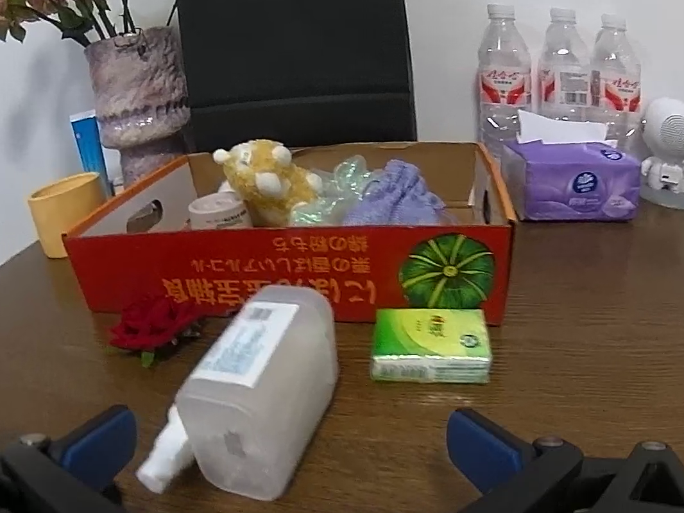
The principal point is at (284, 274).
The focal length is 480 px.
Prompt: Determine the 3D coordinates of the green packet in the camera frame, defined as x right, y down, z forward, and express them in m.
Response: (0.070, 0.026, 0.255)

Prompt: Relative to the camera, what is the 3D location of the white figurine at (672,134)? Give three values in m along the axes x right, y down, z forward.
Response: (0.448, -0.193, 0.404)

